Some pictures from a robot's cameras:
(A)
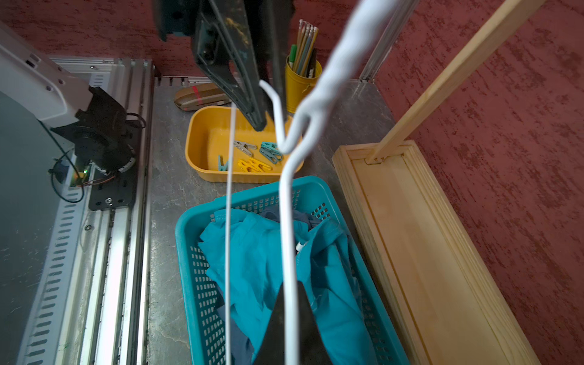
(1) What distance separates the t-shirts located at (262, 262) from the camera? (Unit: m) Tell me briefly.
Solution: About 0.255 m from the camera.
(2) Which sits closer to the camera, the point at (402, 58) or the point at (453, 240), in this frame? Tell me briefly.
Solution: The point at (453, 240) is in front.
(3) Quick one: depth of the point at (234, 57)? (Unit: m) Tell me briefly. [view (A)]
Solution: Estimated at 0.138 m.
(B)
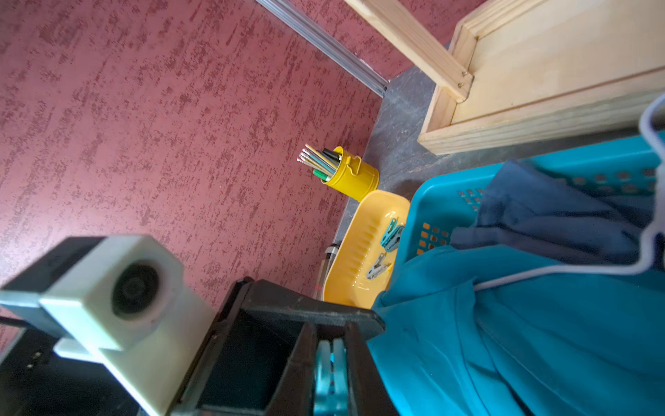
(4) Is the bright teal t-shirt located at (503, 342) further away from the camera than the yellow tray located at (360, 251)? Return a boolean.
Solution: False
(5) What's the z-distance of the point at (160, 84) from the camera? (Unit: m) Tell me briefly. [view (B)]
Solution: Close to 0.547 m.
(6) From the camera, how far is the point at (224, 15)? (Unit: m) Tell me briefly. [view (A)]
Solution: 0.123 m, roughly.
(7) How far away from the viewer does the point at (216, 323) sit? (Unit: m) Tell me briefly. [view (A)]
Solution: Close to 0.299 m.
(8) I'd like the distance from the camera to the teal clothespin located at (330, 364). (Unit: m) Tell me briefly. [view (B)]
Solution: Roughly 0.074 m from the viewpoint.
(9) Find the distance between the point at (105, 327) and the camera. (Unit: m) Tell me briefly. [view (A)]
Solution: About 0.318 m from the camera.
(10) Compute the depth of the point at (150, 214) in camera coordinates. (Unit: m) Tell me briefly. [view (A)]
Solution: It's about 0.401 m away.
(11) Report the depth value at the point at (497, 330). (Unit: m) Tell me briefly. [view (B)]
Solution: 0.137 m, roughly.
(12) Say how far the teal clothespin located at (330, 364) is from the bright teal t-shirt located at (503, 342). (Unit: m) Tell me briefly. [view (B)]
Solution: The distance is about 0.115 m.
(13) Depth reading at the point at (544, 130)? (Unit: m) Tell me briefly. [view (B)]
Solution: Its depth is about 0.275 m.
